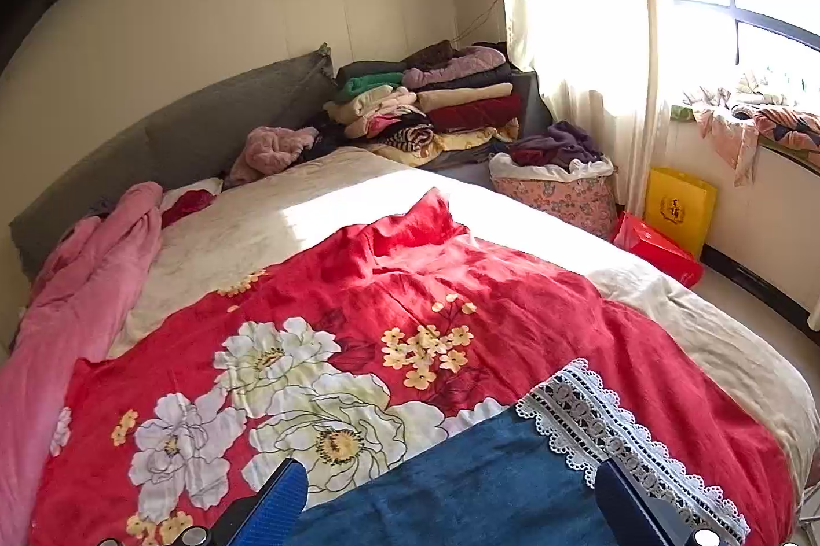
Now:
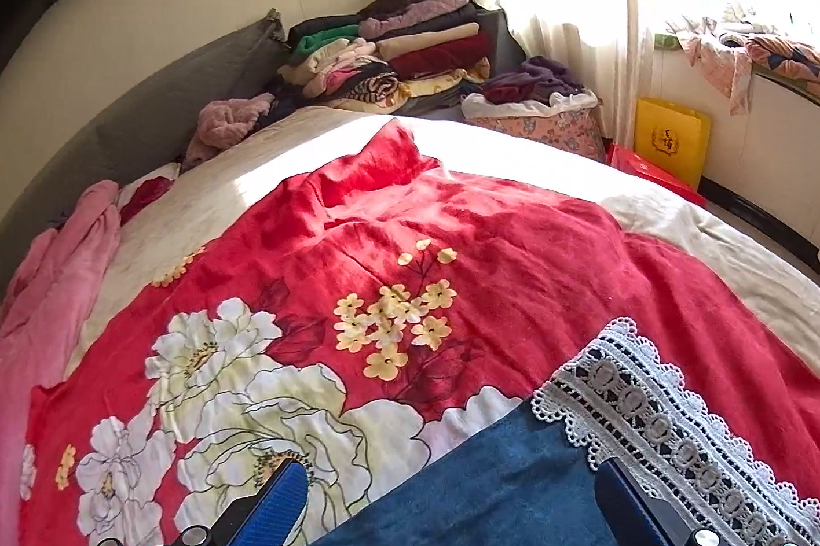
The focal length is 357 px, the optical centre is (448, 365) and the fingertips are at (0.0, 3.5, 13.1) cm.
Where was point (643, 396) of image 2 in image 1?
[587, 407]
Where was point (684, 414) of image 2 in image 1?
[616, 422]
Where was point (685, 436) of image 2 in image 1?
[615, 434]
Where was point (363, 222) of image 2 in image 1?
[407, 274]
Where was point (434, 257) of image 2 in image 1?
[459, 308]
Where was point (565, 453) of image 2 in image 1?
[534, 438]
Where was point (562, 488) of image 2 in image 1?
[532, 458]
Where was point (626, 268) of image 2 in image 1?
[598, 327]
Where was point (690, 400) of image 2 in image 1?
[622, 414]
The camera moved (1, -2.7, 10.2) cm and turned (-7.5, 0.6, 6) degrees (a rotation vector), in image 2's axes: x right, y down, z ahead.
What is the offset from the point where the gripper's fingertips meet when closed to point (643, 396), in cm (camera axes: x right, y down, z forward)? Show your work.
Match in image 1: (587, 407)
Lens distortion: too large to triangulate
Depth ≈ 14.9 cm
Right of the camera ≈ 9.1 cm
Down from the camera ≈ 1.5 cm
Offset = (right, down, depth) − fingertips = (9.1, 1.5, 14.9) − (0.0, 3.5, 13.1) = (9.1, -2.0, 1.8) cm
Is that point where the fingertips would close? no
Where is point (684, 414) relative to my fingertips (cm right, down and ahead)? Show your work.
Match in image 1: (616, 422)
Lens distortion: too large to triangulate
Depth ≈ 14.4 cm
Right of the camera ≈ 11.4 cm
Down from the camera ≈ 2.4 cm
Offset = (right, down, depth) − fingertips = (11.4, 2.4, 14.4) − (0.0, 3.5, 13.1) = (11.4, -1.1, 1.3) cm
Is that point where the fingertips would close? no
